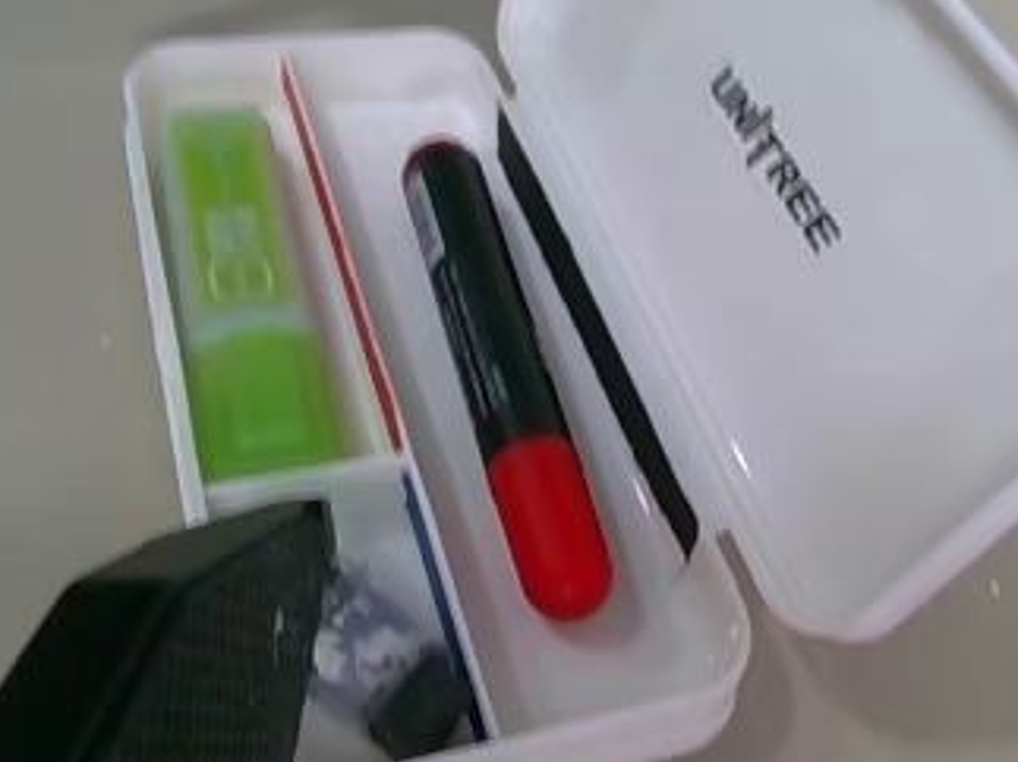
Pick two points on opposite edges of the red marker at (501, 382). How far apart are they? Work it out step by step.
Physical span ≈ 1.7 cm
Opposite edges: (464, 394), (545, 370)
Span in pixels = √((545 − 464)² + (394 − 370)²) = 84 px
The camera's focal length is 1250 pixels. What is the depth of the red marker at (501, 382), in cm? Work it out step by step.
Distance = focal length × physical span / span in pixels = 1250 × 1.7 / 84 = 25.3 cm
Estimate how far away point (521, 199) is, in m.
0.297
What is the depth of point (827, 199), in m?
0.218
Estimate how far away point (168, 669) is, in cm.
7.0
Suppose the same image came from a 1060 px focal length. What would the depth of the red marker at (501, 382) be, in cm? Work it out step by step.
Distance = focal length × physical span / span in pixels = 1060 × 1.7 / 84 = 21.5 cm
